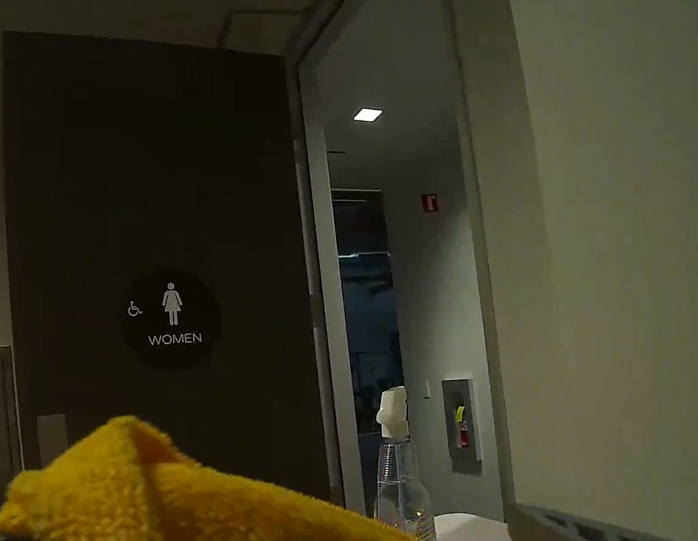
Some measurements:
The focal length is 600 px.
- the depth at the spot at pixel (161, 89)? Answer in a sentence.
- I'd estimate 1.85 m.
- Of the point at pixel (396, 263) and the spot at pixel (493, 132), which is a longer way from the camera? Answer in a sentence.
- That would be the point at pixel (396, 263).
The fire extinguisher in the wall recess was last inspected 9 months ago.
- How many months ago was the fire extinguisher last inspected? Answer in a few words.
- 9 months ago
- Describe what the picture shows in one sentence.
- A dark women's restroom door stands beside a view into a dim hallway with a fire extinguisher on the wall, while a yellow cloth and a clear spray bottle are in the foreground.
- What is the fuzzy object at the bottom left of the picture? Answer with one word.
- Cloth
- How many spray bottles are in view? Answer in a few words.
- One spray bottle
